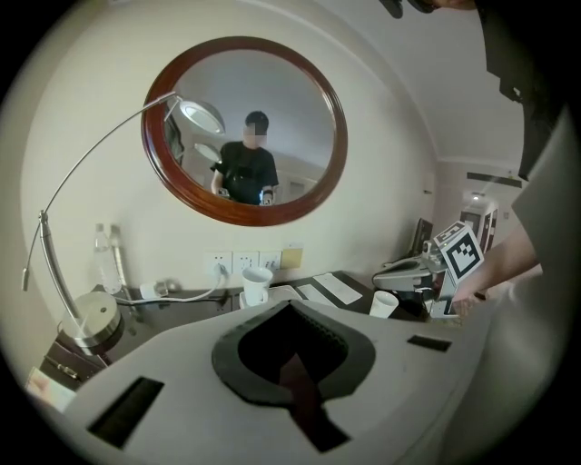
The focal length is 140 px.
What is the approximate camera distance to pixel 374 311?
0.37 meters

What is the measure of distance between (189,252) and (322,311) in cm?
45.5

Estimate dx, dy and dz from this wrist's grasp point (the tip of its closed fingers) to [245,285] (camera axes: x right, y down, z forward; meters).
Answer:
(-0.116, 0.091, 0.229)

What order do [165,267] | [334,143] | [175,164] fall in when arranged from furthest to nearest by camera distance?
1. [334,143]
2. [165,267]
3. [175,164]

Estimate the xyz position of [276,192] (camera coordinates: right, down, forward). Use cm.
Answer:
(-3.7, -13.3, 47.1)

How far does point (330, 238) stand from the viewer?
0.67 meters

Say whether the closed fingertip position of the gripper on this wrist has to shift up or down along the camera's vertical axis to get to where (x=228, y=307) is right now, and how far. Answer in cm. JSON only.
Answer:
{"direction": "down", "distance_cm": 18.3}

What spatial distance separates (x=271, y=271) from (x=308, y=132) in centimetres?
58.1

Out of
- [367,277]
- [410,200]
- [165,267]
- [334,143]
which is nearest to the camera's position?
[165,267]

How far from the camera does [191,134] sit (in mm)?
309

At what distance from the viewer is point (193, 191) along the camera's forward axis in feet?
1.11

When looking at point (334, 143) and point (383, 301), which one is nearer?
point (383, 301)

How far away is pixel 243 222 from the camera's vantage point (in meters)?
0.43

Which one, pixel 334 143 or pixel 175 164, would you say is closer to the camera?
pixel 175 164

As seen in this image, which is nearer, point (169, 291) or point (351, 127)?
point (169, 291)

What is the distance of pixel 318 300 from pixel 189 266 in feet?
1.54

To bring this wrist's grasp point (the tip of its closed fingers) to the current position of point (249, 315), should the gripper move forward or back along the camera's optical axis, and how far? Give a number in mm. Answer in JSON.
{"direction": "back", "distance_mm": 30}

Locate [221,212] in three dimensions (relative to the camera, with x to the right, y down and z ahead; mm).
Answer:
(-196, -53, 386)

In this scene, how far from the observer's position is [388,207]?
0.92m

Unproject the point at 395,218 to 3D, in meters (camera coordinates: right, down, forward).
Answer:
(0.953, -0.108, 1.023)

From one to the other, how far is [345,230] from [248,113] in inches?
26.76

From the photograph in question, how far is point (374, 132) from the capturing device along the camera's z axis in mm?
683

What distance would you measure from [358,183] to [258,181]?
55.7 centimetres

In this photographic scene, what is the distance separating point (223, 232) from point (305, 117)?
0.54 m

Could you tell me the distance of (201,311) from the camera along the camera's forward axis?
329 mm

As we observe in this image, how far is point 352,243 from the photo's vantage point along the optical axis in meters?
0.77

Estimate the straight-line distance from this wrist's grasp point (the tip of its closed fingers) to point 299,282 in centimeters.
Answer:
50.8
